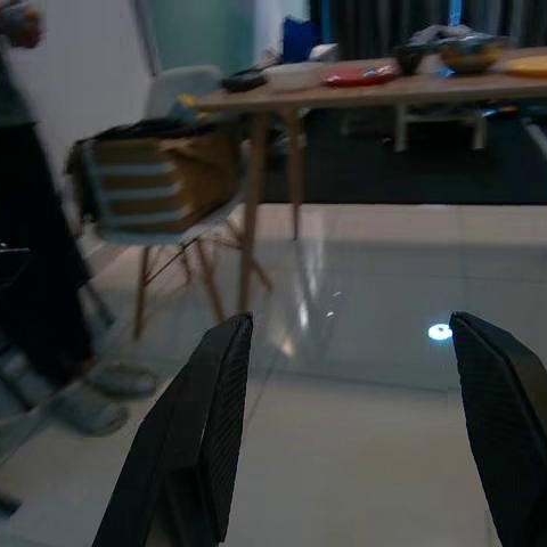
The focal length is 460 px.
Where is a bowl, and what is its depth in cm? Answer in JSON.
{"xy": [470, 54], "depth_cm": 104.8}
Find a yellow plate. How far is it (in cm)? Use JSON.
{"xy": [546, 65], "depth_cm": 98.7}
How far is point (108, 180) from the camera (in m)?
1.091
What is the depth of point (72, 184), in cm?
112.8
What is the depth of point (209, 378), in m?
0.082
